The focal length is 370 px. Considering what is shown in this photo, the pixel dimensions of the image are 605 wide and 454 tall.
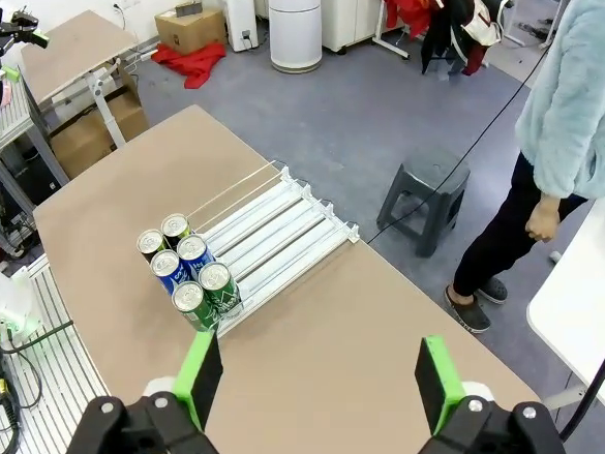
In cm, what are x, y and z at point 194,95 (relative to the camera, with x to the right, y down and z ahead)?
(-80.6, -98.4, 259.0)

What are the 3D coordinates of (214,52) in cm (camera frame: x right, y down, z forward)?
(-73.8, -146.1, 281.7)

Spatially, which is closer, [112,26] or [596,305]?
[596,305]

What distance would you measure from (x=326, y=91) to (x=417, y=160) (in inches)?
48.57

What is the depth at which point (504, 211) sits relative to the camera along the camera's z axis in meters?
1.09

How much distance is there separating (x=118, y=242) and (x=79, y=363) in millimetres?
327

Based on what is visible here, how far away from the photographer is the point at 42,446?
0.63 meters

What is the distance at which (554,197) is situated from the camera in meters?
0.77

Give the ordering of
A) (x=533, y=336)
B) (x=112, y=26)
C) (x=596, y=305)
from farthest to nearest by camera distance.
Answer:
1. (x=112, y=26)
2. (x=533, y=336)
3. (x=596, y=305)

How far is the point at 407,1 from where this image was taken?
7.378 feet

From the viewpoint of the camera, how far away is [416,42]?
118.59 inches

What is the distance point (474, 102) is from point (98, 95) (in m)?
2.51

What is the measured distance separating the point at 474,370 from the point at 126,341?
2.222 ft

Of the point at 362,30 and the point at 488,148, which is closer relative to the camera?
the point at 488,148

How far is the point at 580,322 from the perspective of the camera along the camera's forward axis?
0.65 metres

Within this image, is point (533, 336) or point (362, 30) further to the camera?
point (362, 30)

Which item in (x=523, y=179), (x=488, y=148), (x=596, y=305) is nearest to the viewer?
(x=596, y=305)

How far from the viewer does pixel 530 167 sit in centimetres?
89.6

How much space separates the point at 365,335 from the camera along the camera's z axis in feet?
2.17

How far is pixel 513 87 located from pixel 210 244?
3003mm

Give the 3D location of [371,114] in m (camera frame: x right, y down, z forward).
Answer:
(0.462, -0.761, 2.398)

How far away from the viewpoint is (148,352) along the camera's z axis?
0.65m

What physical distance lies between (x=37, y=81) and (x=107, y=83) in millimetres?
665
